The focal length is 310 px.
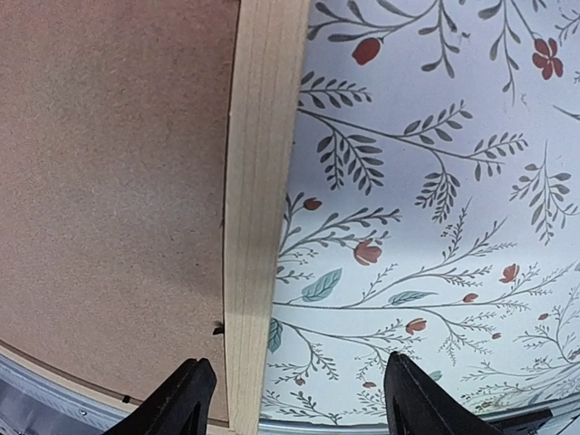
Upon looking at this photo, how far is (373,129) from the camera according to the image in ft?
0.34

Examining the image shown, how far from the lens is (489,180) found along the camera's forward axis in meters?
0.11

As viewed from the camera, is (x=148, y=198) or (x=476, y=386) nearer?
(x=148, y=198)

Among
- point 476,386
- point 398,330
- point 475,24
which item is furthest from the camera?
point 476,386

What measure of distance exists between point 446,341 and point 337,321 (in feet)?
0.22

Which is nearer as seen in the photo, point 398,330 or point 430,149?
point 430,149

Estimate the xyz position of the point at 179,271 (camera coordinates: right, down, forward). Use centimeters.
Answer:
(-4.3, 2.1, 11.2)

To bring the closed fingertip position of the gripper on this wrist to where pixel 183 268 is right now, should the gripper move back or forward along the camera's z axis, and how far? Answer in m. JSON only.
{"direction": "forward", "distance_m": 0.018}

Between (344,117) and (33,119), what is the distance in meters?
0.12

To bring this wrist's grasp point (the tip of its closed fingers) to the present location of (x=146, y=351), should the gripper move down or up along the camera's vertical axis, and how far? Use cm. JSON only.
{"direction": "down", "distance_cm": 1.8}

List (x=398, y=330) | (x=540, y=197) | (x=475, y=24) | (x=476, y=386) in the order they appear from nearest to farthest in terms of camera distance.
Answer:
(x=475, y=24)
(x=540, y=197)
(x=398, y=330)
(x=476, y=386)

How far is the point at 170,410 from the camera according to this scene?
62mm

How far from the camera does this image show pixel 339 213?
12.0cm

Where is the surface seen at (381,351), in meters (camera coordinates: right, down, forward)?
(0.050, 0.075, 0.155)

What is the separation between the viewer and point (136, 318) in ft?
0.42

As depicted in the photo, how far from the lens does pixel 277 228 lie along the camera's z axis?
0.10 metres

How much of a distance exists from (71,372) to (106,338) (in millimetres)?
80

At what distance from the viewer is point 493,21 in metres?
0.08

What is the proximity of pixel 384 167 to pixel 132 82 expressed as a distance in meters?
0.09

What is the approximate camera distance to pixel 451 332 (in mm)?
148

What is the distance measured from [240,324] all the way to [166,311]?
3.5 centimetres

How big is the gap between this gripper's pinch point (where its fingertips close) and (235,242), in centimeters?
4.8

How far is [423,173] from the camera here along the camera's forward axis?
0.363 ft

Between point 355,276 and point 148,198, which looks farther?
point 355,276

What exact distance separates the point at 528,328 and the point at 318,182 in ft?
0.55

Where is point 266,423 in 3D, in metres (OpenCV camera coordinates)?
(-0.019, 0.159, 0.200)

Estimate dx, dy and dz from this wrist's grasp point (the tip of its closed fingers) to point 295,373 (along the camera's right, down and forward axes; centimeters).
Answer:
(0.1, 4.1, 7.4)
